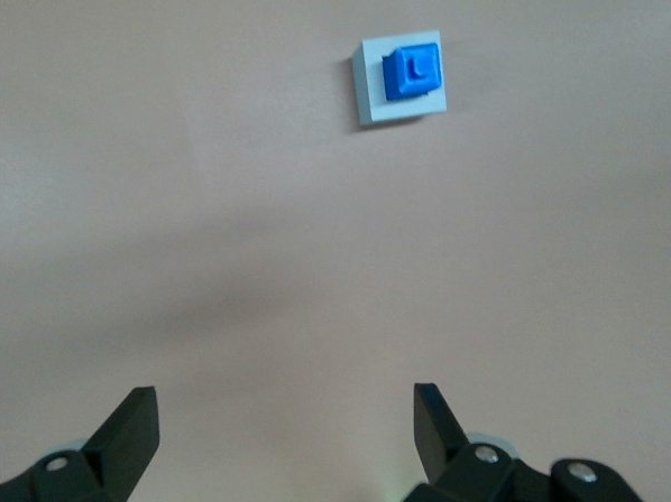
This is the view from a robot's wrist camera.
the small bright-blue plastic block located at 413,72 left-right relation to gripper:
right
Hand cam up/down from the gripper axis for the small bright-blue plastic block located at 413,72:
up
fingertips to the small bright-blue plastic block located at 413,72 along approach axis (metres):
0.33
